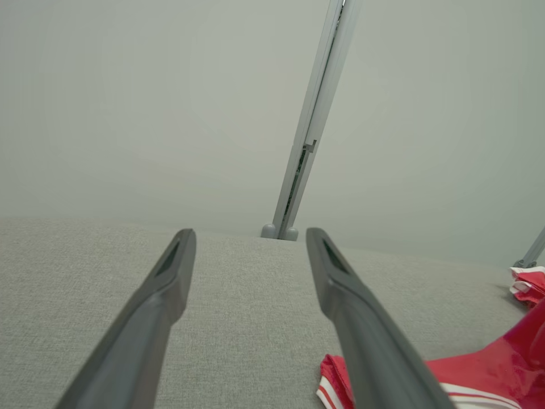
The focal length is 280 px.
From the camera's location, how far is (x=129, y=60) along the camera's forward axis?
1.941 feet

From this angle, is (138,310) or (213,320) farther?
(213,320)

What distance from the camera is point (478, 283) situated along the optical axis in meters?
0.490

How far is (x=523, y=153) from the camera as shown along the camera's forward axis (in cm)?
88.3

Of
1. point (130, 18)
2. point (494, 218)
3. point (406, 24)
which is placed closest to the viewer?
point (130, 18)

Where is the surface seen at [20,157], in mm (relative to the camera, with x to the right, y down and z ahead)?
(-593, -113, 611)

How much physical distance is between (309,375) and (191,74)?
631 millimetres

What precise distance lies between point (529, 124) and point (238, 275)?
1.012 metres

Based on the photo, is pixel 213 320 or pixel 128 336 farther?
pixel 213 320

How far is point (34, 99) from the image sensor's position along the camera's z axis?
22.70 inches

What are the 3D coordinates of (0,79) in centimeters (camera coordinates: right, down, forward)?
(-57.8, -26.7, 54.7)

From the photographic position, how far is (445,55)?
0.725 metres

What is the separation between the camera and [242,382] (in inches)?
8.49

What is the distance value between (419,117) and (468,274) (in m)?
0.444

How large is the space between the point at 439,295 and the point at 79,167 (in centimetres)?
78.5

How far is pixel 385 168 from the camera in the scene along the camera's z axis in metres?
0.808

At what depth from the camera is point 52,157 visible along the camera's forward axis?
627 millimetres

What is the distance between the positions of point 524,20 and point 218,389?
3.523ft

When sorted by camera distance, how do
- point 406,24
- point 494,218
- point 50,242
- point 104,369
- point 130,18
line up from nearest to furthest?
1. point 104,369
2. point 50,242
3. point 130,18
4. point 406,24
5. point 494,218

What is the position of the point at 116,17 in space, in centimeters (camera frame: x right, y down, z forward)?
(-32.0, -38.6, 55.8)

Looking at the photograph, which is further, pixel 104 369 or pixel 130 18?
pixel 130 18

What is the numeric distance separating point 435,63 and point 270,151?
0.473 meters

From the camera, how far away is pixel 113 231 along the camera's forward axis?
392 millimetres
